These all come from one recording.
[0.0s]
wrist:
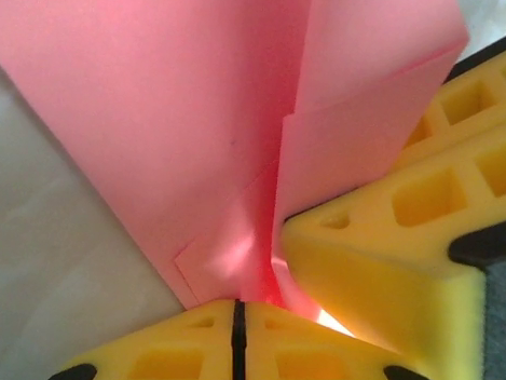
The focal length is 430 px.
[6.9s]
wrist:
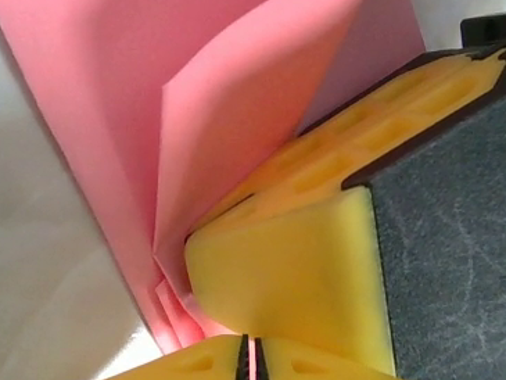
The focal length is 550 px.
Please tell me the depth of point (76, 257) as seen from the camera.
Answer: 9.2cm
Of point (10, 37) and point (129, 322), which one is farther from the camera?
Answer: point (129, 322)
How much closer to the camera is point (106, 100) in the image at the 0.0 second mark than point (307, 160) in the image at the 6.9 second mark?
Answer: 3.4cm
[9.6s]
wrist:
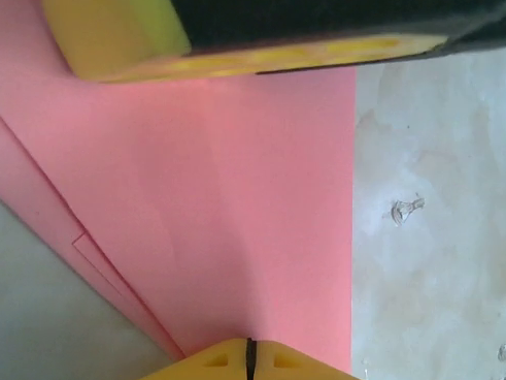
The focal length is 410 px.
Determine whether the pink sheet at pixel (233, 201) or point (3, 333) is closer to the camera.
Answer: point (3, 333)
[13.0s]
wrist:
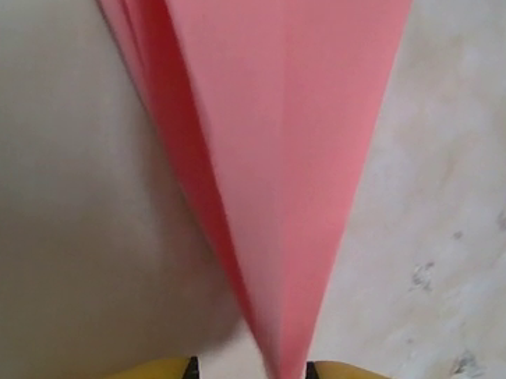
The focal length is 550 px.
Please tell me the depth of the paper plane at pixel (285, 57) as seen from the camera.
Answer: 10.1cm
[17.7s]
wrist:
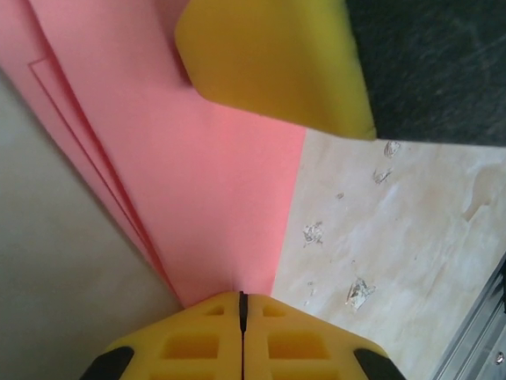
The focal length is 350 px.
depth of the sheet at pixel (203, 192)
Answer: 8.2cm
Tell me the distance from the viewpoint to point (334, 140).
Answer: 10.9cm
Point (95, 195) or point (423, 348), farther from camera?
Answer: point (423, 348)
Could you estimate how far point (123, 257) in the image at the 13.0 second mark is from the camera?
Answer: 9.3cm
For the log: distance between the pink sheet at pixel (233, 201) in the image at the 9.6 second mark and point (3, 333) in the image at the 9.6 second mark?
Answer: 5.3cm
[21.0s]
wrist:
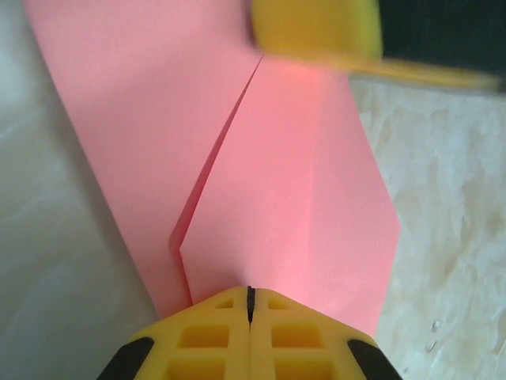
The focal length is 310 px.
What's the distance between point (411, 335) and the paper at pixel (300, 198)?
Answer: 10.2cm
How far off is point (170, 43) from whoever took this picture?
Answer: 8.0cm
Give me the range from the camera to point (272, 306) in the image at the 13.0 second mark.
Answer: 10.3cm
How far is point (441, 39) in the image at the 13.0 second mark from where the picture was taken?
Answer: 12.7cm
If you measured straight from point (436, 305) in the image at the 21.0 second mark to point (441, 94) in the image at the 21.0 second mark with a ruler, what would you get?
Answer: 10.9cm
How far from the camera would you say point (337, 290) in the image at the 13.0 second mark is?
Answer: 12.4cm
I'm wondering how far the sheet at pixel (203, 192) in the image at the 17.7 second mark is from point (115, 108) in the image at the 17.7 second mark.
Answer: 2.7cm
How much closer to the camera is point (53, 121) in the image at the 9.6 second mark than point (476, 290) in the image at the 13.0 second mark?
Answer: 7.8cm
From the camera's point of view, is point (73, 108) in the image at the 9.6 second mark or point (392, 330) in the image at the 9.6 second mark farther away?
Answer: point (392, 330) in the image at the 9.6 second mark
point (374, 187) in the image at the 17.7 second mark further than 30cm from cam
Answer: no
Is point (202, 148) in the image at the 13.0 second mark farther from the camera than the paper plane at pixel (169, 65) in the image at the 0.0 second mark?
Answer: yes
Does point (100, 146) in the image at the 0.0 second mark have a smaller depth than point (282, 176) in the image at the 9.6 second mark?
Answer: yes
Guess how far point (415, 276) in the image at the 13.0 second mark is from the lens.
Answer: 13.8cm
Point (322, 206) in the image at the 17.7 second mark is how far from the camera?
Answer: 11.2cm
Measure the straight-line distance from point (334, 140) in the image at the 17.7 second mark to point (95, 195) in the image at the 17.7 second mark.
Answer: 7.2cm
